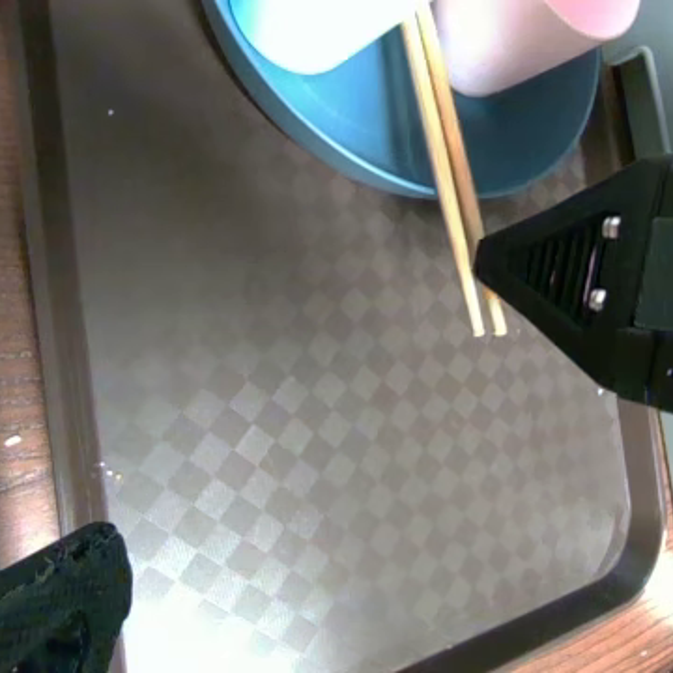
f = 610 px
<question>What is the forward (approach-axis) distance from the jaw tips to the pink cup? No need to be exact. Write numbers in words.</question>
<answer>two hundred sixteen millimetres</answer>
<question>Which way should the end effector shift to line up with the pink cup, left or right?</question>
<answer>right</answer>
